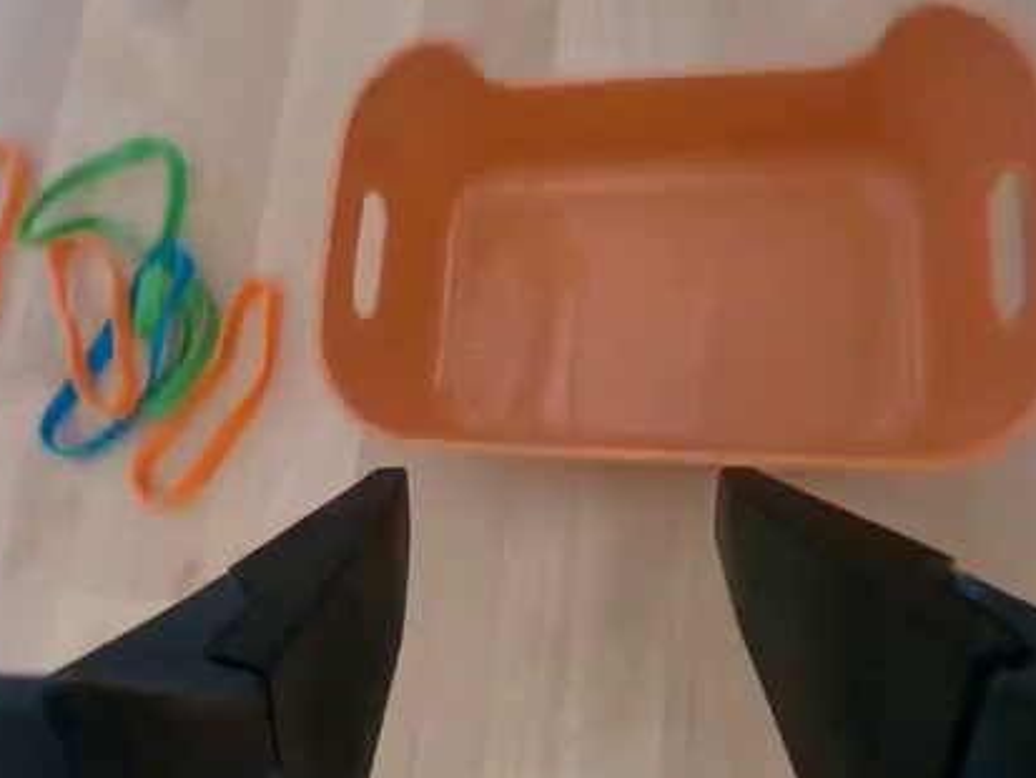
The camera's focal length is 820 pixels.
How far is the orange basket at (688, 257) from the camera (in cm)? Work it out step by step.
True size ≈ 9.9 cm
Edges: (677, 79), (707, 459)
Apparent size = sqrt((707 - 677)^2 + (459 - 79)^2) = 381 px
Distance from the camera = focal length * true size / apparent size = 820 * 9.9 / 381 = 21.3 cm
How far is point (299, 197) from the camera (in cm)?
26.8
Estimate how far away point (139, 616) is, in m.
0.248
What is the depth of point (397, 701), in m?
0.223
